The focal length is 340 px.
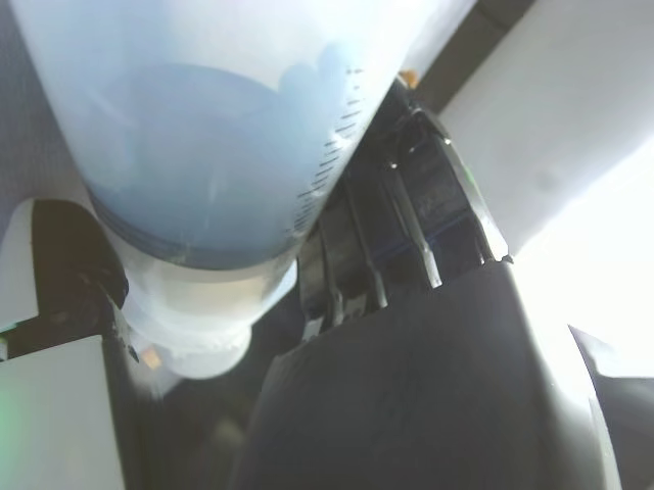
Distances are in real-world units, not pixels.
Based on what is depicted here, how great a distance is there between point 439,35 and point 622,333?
66.2cm

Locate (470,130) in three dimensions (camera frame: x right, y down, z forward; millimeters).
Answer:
(191, -206, 531)

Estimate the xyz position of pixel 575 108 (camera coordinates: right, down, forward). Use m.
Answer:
(0.316, -0.212, 0.465)

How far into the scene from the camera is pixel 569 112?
18.52 inches

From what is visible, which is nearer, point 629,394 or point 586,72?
point 586,72

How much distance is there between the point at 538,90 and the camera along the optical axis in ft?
1.541

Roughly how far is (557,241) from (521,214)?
0.263ft

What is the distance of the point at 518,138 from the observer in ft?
1.679

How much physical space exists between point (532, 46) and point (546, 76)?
0.142 feet

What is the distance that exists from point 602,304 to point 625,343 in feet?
0.401

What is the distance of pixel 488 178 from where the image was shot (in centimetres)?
55.7

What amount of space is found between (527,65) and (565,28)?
0.057 meters

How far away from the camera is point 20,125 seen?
0.309 feet

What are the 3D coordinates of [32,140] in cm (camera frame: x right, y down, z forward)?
(-9.6, -3.6, 9.9)

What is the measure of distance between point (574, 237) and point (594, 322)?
0.211 metres

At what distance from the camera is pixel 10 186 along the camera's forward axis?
103 millimetres

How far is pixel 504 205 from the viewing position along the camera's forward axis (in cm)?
57.5

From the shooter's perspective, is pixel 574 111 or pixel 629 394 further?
pixel 629 394

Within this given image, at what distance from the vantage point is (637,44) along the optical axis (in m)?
0.400

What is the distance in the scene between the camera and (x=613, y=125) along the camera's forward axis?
46.0 cm
